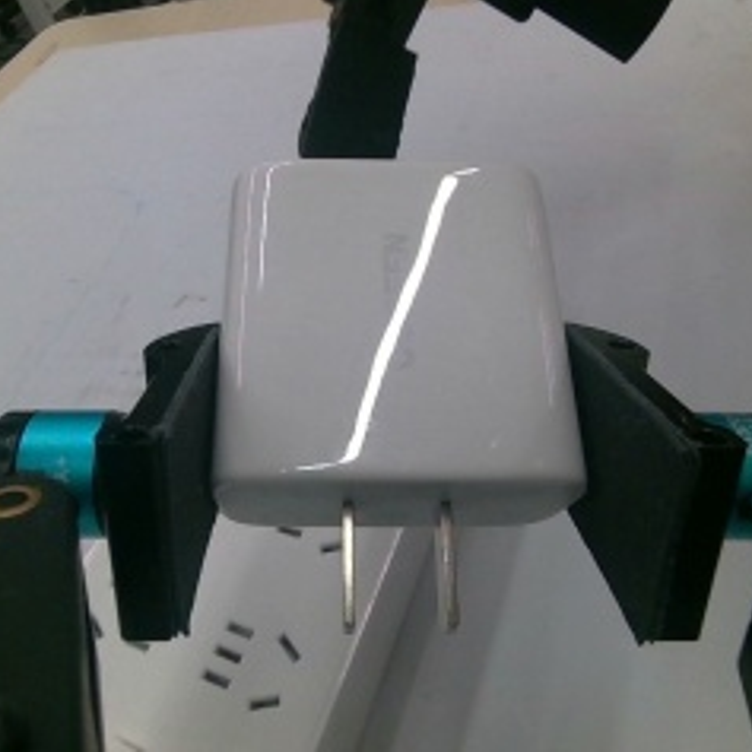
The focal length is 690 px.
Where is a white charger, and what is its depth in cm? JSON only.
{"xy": [398, 426], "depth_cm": 8.7}
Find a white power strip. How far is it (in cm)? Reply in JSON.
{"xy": [264, 683], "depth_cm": 16.7}
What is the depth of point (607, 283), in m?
0.262
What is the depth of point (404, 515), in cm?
9.2
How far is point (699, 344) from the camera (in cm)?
23.5
